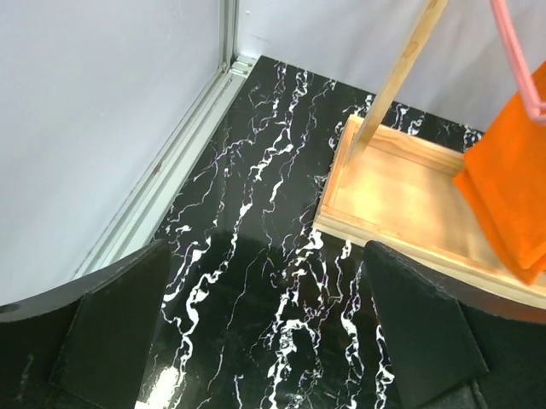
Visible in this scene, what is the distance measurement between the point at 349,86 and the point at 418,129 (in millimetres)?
182

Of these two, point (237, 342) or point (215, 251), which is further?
point (215, 251)

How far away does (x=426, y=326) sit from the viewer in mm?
92

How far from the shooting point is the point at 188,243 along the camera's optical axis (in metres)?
0.50

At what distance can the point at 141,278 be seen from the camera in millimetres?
114

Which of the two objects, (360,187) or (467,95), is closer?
(360,187)

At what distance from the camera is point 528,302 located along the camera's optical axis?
1.714 ft

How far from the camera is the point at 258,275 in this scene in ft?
1.62

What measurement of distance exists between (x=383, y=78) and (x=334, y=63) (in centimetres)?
11.2

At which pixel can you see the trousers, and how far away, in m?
[508, 187], 0.486 m

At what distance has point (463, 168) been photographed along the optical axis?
0.63 meters

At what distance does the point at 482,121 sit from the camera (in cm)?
73.0

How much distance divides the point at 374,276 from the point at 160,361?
374 millimetres

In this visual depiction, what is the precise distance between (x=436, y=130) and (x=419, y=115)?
0.169 ft

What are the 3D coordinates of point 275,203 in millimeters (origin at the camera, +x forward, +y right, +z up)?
(564, 3, 7)

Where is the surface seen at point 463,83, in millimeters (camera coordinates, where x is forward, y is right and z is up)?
(676, 389, 256)

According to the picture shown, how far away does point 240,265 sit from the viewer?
1.633 ft
